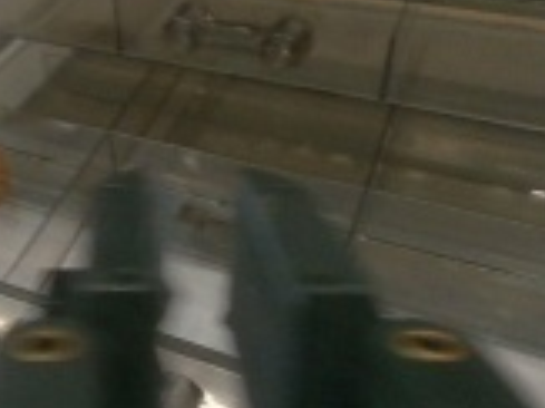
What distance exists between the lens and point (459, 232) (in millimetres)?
202

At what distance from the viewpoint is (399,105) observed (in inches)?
7.28

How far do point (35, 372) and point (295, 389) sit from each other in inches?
1.14

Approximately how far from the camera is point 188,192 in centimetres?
22.0

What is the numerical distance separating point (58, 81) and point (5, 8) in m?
0.026

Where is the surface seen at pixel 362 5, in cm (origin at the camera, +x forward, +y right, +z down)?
(17.1, 1.9, -4.5)

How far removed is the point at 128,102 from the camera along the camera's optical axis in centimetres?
20.7

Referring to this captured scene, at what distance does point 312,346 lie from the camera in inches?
3.13

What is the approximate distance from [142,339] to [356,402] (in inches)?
0.94

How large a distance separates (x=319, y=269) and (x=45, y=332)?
31mm

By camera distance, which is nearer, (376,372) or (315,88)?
(376,372)

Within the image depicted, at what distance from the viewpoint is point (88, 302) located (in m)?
0.076

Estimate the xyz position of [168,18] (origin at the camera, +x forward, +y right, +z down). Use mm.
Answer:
(180, -26, -47)

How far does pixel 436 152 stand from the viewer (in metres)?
0.195

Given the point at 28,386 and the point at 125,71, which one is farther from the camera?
the point at 125,71

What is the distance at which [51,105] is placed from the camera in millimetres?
215

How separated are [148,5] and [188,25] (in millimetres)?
14

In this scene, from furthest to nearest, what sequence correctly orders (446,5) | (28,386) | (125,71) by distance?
(125,71) > (446,5) > (28,386)

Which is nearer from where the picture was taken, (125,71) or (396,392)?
(396,392)

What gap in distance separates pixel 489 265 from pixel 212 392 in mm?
90

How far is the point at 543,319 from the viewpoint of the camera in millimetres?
211

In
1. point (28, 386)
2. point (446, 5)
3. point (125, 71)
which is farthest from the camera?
point (125, 71)

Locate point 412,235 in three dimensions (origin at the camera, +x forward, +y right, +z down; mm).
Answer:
(207, 36, 8)
